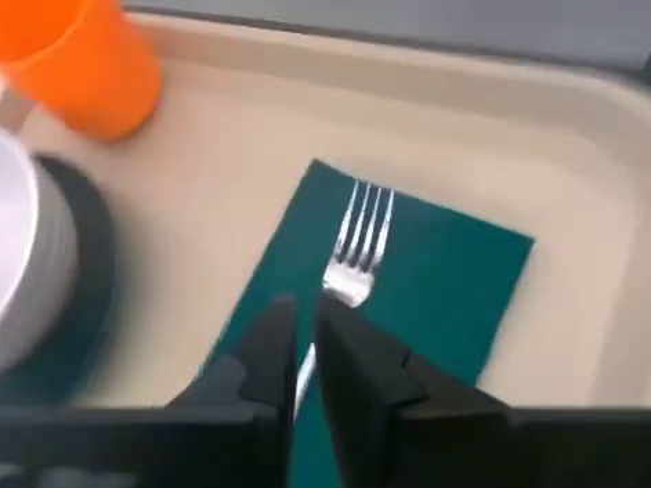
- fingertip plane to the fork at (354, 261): 11.8cm
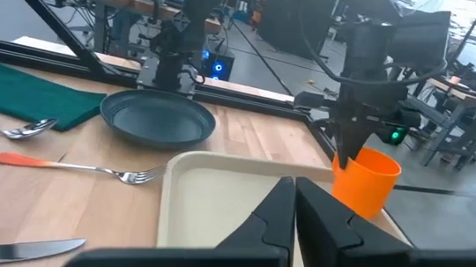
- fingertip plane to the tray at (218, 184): 29.7cm
